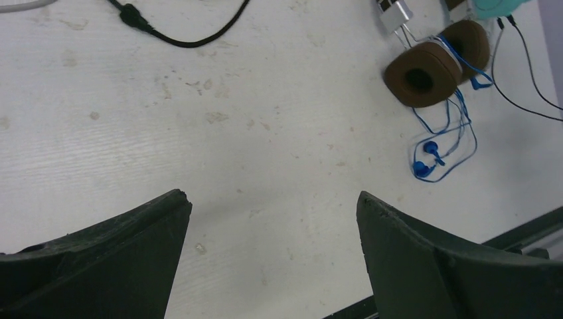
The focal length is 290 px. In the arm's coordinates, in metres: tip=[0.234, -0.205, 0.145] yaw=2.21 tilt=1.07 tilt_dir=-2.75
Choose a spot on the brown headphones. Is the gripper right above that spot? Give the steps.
Brown headphones: at (425, 74)
Spot straight below the gripper: (216, 197)
Offset right in the picture ≈ 0.227 m
Offset up in the picture ≈ 0.144 m
Picture right, in the arm's axes = (cos(yaw), sin(yaw)) = (cos(2.21), sin(2.21)) = (-0.597, 0.803)
Picture up, in the arm's axes = (-sin(yaw), cos(yaw)) = (-0.803, -0.597)
Move = offset right × picture right + offset up × picture up = 0.227 × (-0.597, 0.803) + 0.144 × (-0.803, -0.597) = (-0.251, 0.096) m
Goal = tip + move = (0.234, -0.205) + (-0.251, 0.096) = (-0.017, -0.109) m
Distance to move = √((-0.251)² + 0.096²) = 0.269 m
Lined up (within 0.02 m)? 0.269 ≥ 0.02, so no
